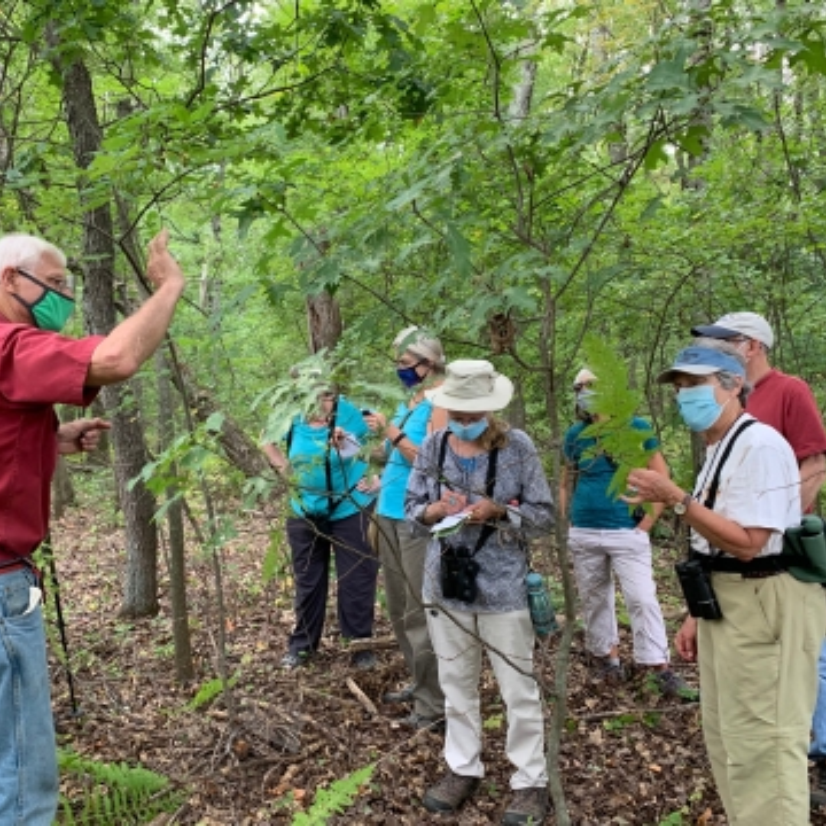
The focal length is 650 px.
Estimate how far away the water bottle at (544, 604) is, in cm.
319.1
